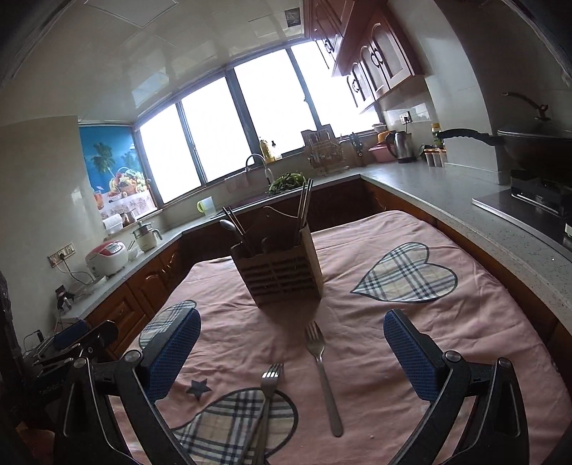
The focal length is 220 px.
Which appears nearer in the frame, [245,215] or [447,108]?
[447,108]

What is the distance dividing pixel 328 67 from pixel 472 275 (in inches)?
80.10

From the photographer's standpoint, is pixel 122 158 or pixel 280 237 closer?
pixel 280 237

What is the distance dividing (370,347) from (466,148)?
81.5 cm

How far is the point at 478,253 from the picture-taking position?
315 mm

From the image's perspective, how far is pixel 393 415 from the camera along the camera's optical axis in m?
0.162

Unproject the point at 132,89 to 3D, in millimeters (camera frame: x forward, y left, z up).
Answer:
(1267, 1491, 1469)

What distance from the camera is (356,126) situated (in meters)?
1.855

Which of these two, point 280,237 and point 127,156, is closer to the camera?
point 280,237

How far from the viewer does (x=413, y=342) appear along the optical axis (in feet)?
0.255

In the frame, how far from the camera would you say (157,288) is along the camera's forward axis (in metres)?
1.235

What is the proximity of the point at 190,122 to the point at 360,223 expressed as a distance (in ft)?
7.360

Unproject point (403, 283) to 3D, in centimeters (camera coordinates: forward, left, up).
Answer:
(35.3, -20.2, -6.7)

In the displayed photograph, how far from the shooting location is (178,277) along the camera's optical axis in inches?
57.44

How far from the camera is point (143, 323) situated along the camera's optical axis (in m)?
1.030

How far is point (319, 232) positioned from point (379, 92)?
1060 millimetres

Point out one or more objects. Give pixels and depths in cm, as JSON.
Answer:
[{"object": "wooden utensil holder", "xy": [282, 273], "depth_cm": 40.6}, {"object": "spoon", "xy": [232, 229], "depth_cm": 44.2}]

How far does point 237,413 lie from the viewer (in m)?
0.223
